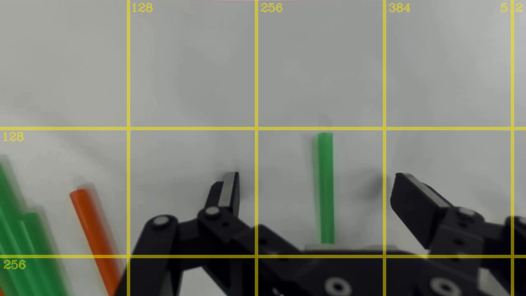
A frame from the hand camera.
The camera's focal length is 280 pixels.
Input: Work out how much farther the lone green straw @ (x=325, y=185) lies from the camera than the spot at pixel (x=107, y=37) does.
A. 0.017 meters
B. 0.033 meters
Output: B.
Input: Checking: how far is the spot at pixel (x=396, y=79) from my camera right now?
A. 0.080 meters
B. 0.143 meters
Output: B.
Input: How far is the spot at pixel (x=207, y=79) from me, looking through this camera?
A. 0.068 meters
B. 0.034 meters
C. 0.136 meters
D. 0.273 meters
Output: C.
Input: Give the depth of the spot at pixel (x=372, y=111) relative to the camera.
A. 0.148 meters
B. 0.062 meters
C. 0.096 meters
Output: A.
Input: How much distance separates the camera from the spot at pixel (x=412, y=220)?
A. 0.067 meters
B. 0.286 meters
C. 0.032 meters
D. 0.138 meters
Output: D.
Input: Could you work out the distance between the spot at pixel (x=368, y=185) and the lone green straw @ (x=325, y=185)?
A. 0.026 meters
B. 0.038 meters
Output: A.
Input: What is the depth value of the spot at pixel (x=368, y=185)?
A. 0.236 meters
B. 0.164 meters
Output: B.
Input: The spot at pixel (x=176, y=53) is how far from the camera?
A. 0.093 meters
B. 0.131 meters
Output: B.
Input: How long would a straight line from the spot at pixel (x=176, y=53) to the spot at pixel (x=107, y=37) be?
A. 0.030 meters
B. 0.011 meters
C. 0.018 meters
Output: A.
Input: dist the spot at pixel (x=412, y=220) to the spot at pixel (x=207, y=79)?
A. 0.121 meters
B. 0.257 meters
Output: A.
